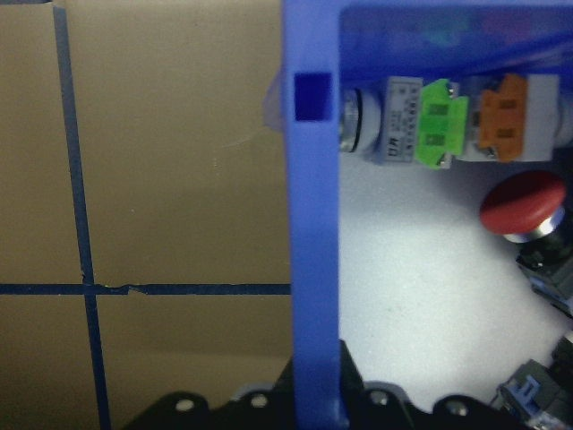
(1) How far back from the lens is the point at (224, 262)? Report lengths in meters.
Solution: 0.353 m
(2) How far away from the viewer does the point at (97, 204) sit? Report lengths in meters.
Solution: 0.347 m
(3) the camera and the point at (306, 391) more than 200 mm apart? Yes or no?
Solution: no
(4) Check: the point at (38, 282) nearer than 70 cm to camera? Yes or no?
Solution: yes
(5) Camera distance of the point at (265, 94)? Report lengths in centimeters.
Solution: 32.4 cm
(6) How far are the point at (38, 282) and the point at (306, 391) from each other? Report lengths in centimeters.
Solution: 33.8 cm
